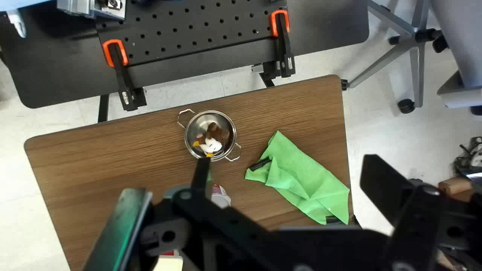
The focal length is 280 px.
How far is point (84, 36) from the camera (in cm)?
44.7
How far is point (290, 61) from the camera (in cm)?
49.7
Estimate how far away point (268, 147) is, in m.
0.592
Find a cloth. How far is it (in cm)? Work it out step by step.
Location: (305, 177)
Endpoints: (291, 203), (321, 164)
Span in the image = √((321 − 291)² + (203 − 164)²) = 49 px
Actual span ≈ 10.9 cm
Depth = focal length × actual span / span in the image = 280 × 10.9 / 49 = 62.3 cm
